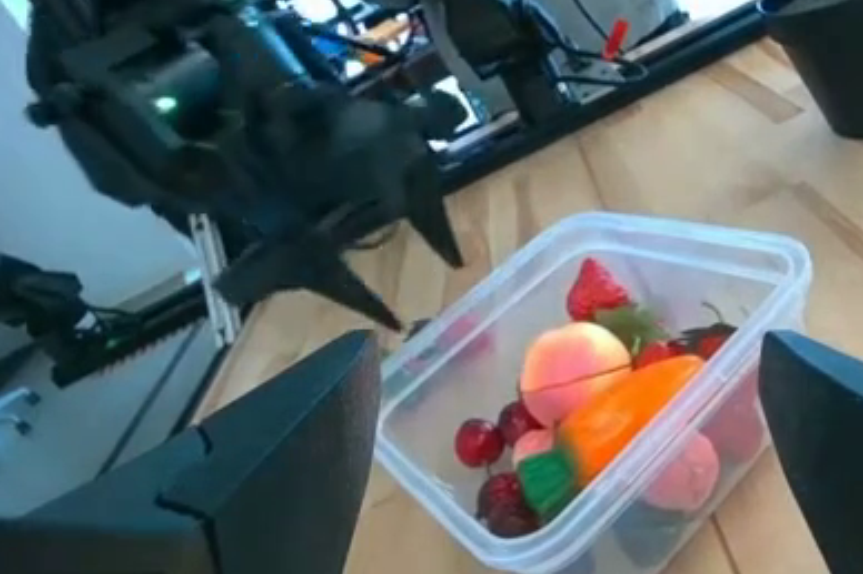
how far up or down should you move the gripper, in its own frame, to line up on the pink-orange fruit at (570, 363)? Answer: 4.1 inches down.
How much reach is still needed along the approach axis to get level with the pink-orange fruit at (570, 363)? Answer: 7.2 inches.
